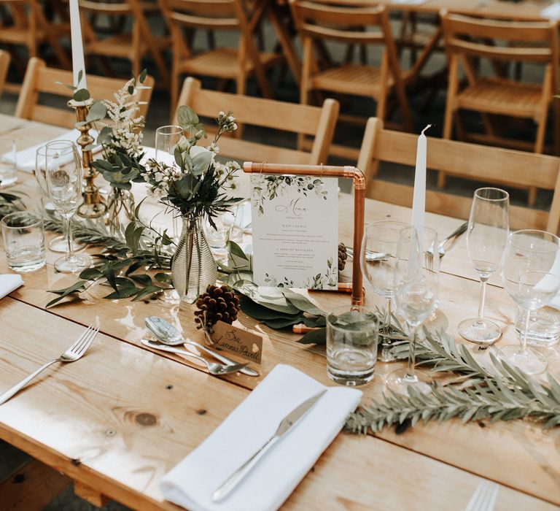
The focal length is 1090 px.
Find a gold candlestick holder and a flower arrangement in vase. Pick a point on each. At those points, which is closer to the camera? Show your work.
Gold candlestick holder: at (87, 158), depth ≈ 177.5 cm
Flower arrangement in vase: at (195, 199), depth ≈ 147.3 cm
Depths: 147.3 < 177.5
Answer: flower arrangement in vase
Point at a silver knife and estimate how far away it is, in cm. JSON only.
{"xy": [266, 447], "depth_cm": 125.7}
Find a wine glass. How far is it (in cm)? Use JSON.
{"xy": [414, 298], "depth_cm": 133.5}
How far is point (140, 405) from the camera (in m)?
1.341
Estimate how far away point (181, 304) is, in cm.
155.8
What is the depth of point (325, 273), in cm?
153.6
